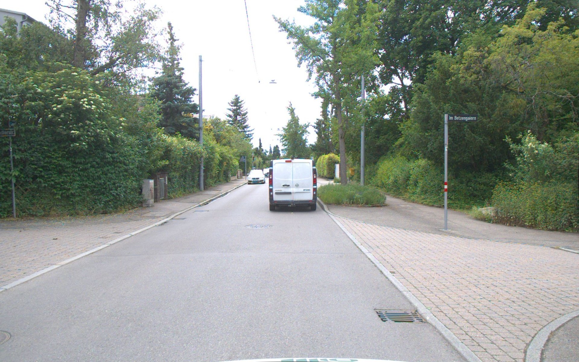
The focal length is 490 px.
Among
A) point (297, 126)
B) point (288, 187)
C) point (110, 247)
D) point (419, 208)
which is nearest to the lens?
point (110, 247)

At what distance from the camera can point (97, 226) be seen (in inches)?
553

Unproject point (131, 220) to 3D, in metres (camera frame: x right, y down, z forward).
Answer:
(-5.24, 1.32, 15.71)

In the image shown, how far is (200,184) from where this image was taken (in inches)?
1387

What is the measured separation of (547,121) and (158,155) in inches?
723

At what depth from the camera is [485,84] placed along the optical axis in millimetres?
19242

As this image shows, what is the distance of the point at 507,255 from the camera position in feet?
33.2

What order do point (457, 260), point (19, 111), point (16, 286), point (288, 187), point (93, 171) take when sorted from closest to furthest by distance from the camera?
point (16, 286)
point (457, 260)
point (19, 111)
point (93, 171)
point (288, 187)

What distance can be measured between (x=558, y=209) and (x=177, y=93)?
24787 mm

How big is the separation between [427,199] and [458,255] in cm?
1190

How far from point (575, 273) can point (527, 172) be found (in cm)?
852

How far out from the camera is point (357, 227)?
13783mm

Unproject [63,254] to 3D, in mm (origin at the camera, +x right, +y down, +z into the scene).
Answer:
(-4575, 1444, 9667)

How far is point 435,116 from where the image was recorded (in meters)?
20.2

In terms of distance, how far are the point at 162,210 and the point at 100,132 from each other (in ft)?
15.2

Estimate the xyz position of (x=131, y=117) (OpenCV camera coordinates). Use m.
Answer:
(-6.43, -2.25, 19.15)

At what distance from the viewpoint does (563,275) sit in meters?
8.26

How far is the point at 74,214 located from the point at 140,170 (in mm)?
4391

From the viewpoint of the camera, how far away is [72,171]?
15.7 metres

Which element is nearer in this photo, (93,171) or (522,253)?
(522,253)

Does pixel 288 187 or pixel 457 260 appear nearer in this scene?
pixel 457 260

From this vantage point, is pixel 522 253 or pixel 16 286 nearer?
pixel 16 286

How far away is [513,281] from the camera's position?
757cm
